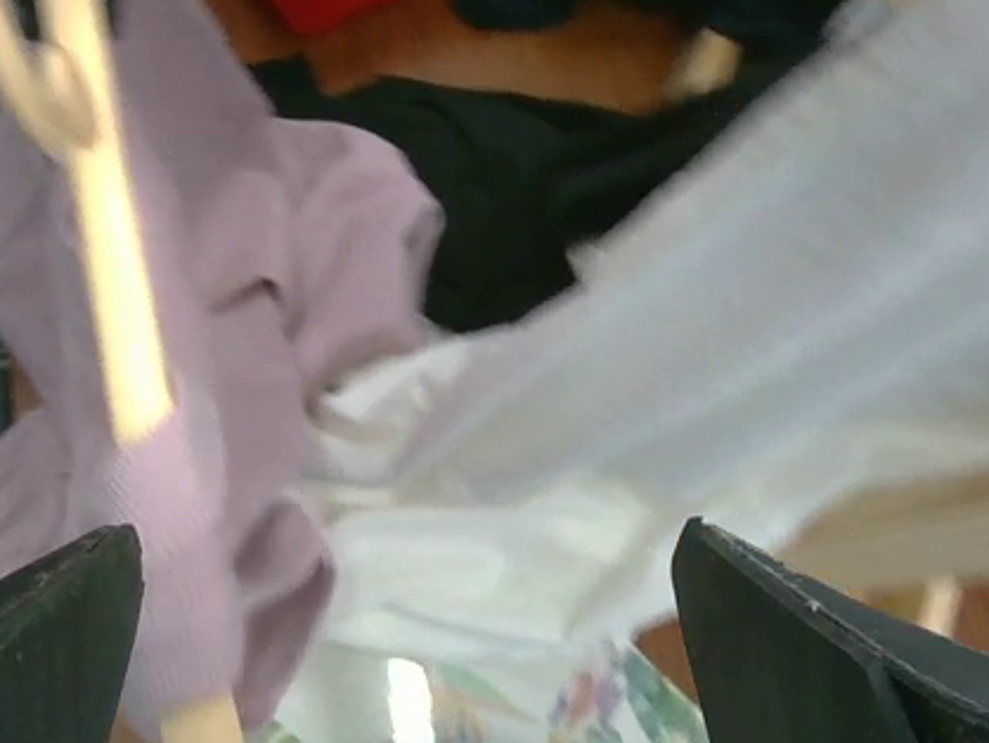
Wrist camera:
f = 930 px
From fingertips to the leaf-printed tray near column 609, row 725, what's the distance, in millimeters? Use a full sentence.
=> Distance from the claw tips to the leaf-printed tray near column 609, row 725 is estimated at 368 mm.
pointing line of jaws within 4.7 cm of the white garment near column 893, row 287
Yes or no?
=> no
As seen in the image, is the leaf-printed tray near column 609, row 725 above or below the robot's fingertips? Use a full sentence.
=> In the image, the leaf-printed tray near column 609, row 725 is below the robot's fingertips.
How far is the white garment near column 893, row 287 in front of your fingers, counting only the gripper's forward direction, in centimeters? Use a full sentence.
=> Along the gripper's pointing direction, the white garment near column 893, row 287 lies ahead of the fingertips by 6.1 cm.
